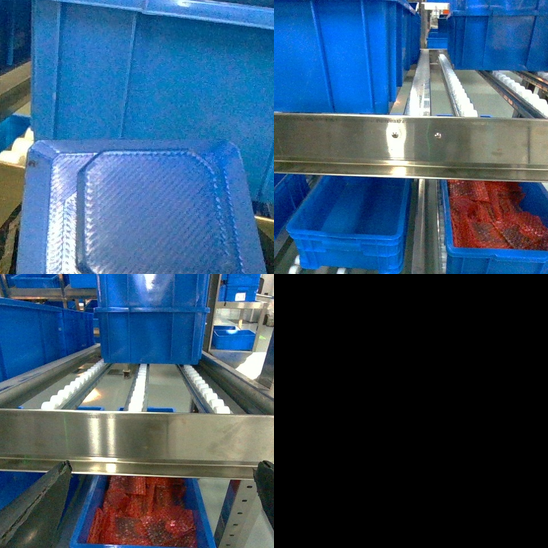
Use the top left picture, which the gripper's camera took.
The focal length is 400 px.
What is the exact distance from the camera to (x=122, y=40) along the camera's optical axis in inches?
13.48

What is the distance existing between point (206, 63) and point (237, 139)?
0.075 meters

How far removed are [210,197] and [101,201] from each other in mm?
19

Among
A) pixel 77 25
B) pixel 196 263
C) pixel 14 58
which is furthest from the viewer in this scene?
pixel 14 58

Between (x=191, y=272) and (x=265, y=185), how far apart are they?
0.331 metres

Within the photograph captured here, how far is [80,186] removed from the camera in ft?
0.231

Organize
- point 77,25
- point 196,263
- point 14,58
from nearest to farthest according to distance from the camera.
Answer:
point 196,263
point 77,25
point 14,58

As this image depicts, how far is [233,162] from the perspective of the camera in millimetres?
75

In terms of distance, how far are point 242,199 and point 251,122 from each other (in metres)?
0.295

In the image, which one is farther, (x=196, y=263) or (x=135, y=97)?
(x=135, y=97)

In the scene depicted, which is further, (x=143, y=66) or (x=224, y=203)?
(x=143, y=66)

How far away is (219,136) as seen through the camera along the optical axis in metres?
0.361

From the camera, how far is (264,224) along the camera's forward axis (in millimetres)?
328

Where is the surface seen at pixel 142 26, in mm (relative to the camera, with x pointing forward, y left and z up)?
(335, -4, 92)

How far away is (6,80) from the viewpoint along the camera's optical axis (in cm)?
55.4

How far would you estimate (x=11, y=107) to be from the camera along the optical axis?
528mm

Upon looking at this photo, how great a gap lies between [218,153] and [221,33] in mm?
272

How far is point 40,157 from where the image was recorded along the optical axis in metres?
0.075

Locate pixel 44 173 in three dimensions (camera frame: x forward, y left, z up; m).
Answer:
(0.073, 0.017, -0.007)

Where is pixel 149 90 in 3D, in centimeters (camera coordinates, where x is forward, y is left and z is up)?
(35.8, -1.0, 4.1)

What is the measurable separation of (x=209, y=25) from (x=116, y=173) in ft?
0.915

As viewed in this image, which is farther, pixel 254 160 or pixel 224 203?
pixel 254 160

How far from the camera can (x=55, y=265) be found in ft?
0.214
